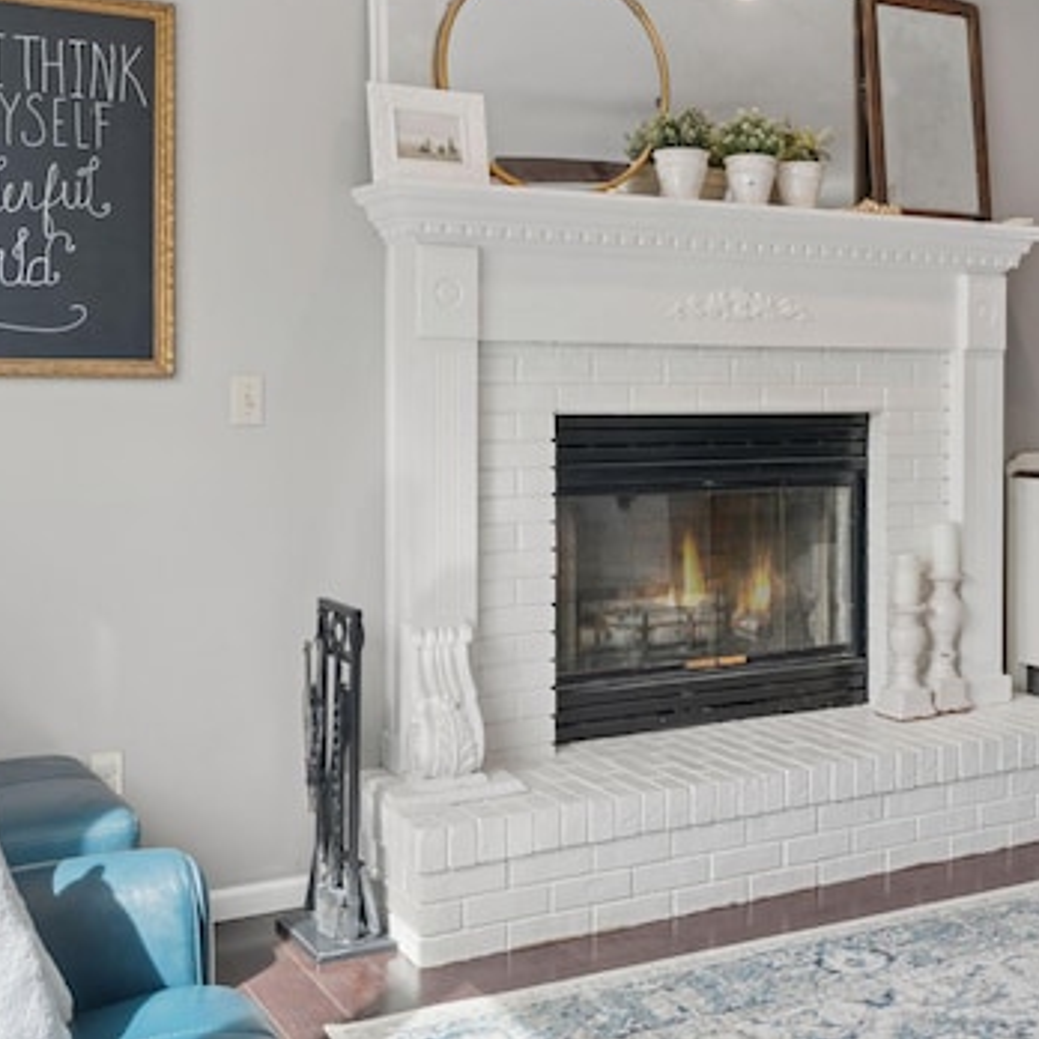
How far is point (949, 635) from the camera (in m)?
4.203
